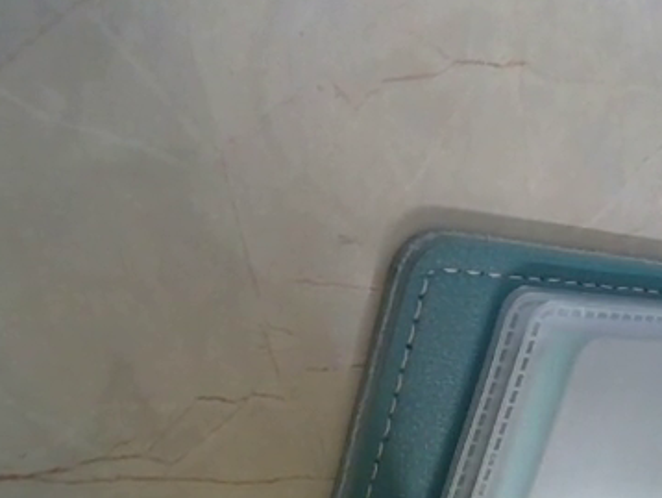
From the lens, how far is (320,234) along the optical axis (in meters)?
0.07

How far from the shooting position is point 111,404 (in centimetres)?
7.0

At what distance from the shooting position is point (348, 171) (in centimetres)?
7.3

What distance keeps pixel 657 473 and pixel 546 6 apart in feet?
0.23

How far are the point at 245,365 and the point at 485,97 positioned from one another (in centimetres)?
3.7

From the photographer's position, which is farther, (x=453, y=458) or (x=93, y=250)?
(x=453, y=458)

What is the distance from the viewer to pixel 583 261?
0.291 feet

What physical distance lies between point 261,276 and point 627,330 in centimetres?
5.0

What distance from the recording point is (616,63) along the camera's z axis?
0.08m

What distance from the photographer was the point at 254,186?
69 millimetres

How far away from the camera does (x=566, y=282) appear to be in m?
0.09

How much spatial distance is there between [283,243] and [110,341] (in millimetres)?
19

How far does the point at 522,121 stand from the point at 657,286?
0.03 m

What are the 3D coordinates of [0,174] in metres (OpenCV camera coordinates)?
(-0.026, -0.006, 0.060)

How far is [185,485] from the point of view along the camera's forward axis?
3.00 inches

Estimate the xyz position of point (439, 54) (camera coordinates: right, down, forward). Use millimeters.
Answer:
(11, -19, 73)

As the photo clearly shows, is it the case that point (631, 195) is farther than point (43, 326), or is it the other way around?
point (631, 195)

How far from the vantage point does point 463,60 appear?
0.07 m

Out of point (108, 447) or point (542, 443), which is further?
point (542, 443)

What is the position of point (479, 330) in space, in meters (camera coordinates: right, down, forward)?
(0.017, 0.010, 0.083)

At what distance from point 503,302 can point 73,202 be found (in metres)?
0.05
